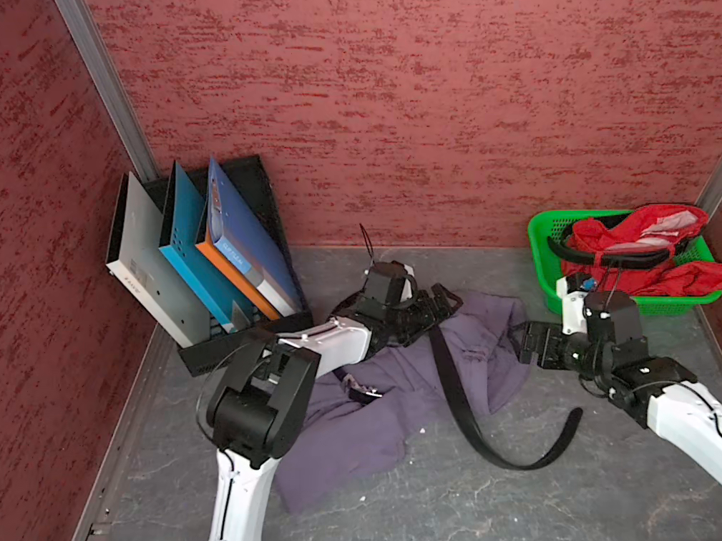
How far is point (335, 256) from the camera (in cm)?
122.1
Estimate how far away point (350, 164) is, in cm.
108.4
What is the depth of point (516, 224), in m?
1.208
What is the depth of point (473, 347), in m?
1.005
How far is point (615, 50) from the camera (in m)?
0.894
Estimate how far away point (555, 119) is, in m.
1.003
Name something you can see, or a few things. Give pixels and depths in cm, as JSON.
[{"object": "grey white book", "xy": [136, 260], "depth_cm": 83.5}]
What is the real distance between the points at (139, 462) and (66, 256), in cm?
37.2
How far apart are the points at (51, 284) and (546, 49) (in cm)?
89.9
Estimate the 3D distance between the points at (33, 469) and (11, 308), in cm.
24.8
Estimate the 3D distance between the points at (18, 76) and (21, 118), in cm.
5.9
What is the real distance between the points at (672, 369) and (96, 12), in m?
1.029
